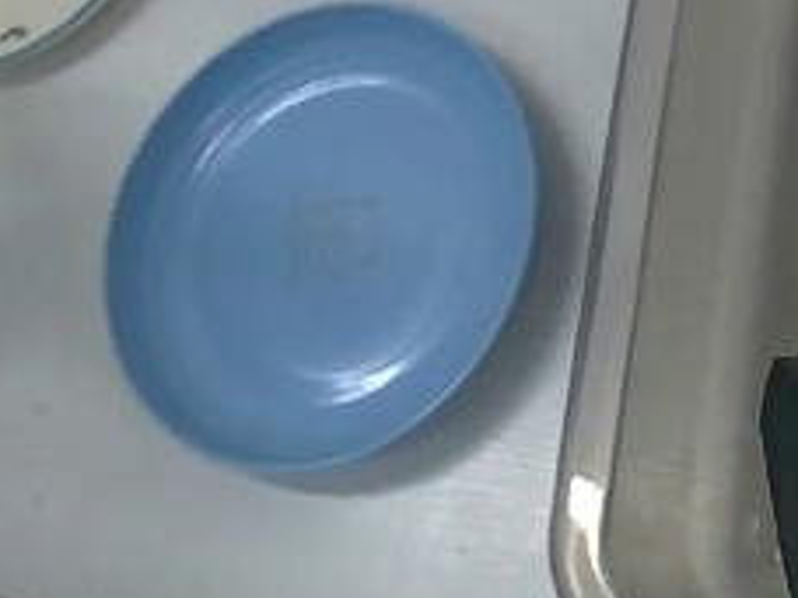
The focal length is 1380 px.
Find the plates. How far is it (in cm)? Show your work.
Location: (320, 232)
Endpoints: (195, 447), (449, 24)
Apparent span = √((449 − 195)² + (447 − 24)²) = 493 px
Physical span ≈ 20.0 cm
Depth = focal length × physical span / apparent span = 1380 × 20.0 / 493 = 56.0 cm
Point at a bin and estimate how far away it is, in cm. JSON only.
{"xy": [740, 82], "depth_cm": 48.4}
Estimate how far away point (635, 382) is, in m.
0.41
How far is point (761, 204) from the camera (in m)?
0.50
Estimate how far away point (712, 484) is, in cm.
46.6
